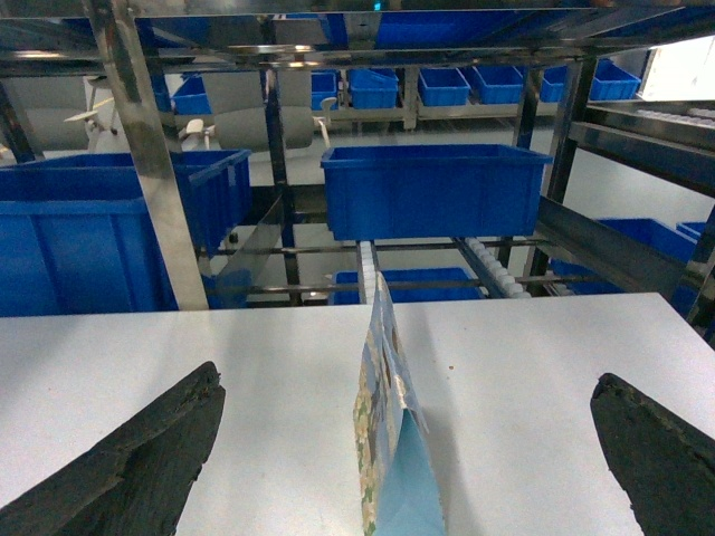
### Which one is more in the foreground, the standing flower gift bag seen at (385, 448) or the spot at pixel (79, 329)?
Closer: the standing flower gift bag seen at (385, 448)

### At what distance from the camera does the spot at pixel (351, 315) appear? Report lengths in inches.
It's 20.8 in away.

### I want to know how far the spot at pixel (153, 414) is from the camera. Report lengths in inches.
Looks like 3.1 in.

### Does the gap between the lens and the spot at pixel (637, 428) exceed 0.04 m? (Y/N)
Y

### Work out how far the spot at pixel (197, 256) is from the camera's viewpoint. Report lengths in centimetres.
It's 50.7 cm away.

